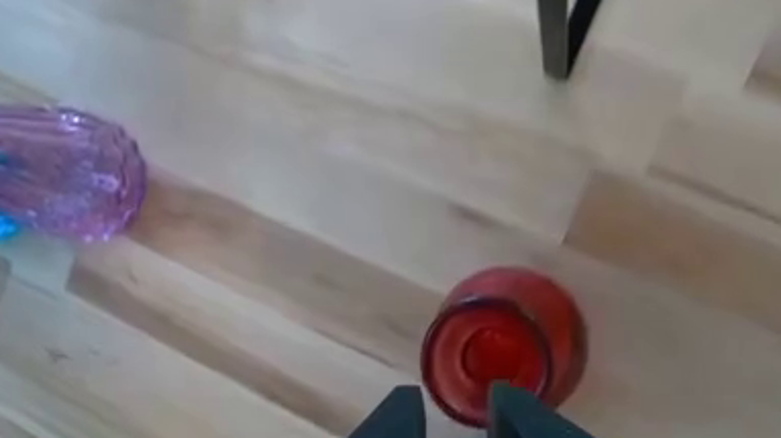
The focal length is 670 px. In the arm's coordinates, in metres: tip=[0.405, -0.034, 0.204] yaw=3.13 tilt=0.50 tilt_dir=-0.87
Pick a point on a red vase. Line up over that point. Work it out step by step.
Red vase: pixel (504, 347)
Spot straight below the gripper: (541, 361)
Offset right in the picture ≈ -0.011 m
Offset up in the picture ≈ 0.004 m
Picture right, in the arm's axes = (cos(yaw), sin(yaw)) = (cos(3.13), sin(3.13)) = (-1.000, 0.012)
Picture up, in the arm's axes = (-sin(yaw), cos(yaw)) = (-0.012, -1.000)
Move = offset right × picture right + offset up × picture up = -0.011 × (-1.000, 0.012) + 0.004 × (-0.012, -1.000) = (0.011, -0.004) m
Target = tip + move = (0.405, -0.034) + (0.011, -0.004) = (0.416, -0.038) m
Length of the move = √(0.011² + (-0.004)²) = 0.012 m
Lined up to begin with (within 0.02 m)? 0.012 < 0.02, so yes
